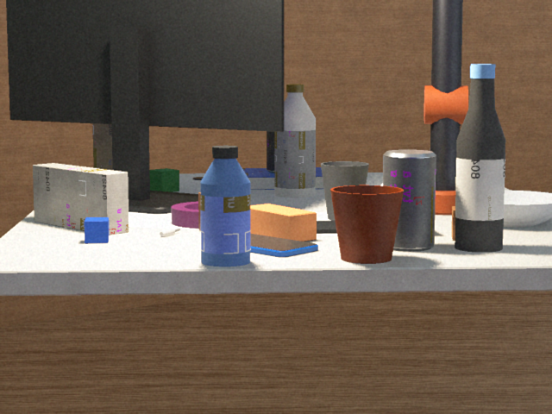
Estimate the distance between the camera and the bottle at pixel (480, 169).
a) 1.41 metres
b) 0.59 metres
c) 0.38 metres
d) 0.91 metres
a)
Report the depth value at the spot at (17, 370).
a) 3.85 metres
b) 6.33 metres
a)
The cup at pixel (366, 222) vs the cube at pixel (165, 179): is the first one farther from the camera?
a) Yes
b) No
b)
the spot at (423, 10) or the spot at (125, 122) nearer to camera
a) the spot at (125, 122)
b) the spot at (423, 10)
a)
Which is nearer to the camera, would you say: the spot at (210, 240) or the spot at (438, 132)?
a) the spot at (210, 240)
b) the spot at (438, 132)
a)
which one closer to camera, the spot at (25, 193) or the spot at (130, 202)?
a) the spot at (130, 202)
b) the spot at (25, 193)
a)
